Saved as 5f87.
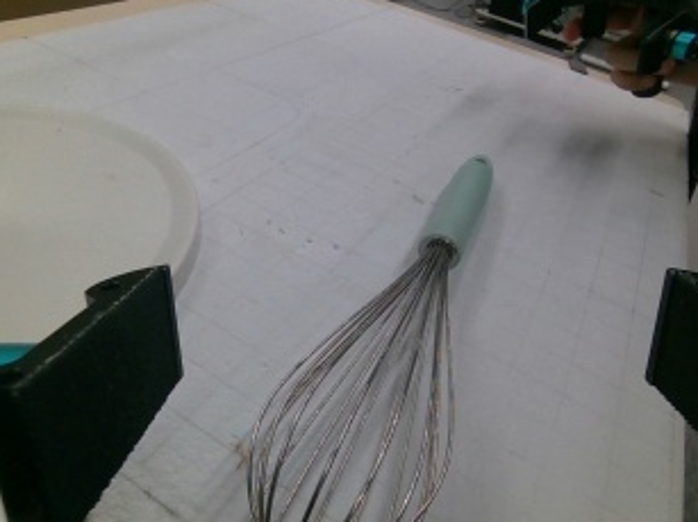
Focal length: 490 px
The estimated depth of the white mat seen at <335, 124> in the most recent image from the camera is 0.368 meters.
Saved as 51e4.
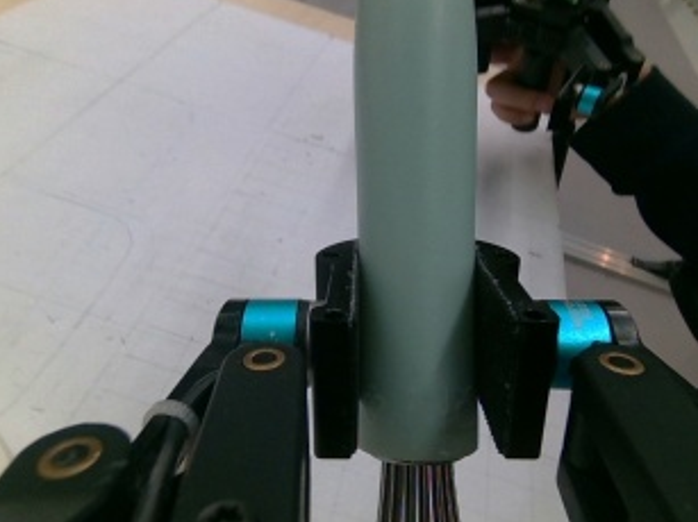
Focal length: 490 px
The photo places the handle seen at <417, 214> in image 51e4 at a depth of 0.078 meters.
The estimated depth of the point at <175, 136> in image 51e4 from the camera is 0.371 meters.
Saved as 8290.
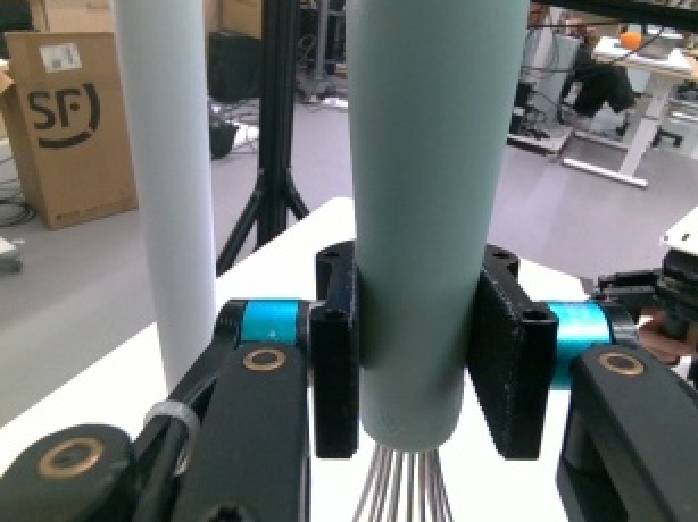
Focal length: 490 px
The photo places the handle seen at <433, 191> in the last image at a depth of 0.074 meters.
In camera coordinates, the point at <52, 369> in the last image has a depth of 1.290 meters.
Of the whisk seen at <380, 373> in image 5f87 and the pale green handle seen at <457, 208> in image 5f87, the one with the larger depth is the pale green handle.
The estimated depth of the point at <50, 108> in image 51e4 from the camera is 0.364 meters.
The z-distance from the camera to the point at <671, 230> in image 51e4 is 0.430 meters.
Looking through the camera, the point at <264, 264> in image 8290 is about 0.699 meters away.
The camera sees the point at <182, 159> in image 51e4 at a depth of 0.356 meters.
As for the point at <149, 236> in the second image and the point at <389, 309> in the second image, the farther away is the point at <149, 236> in the second image.
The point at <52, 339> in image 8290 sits 1.376 meters from the camera.
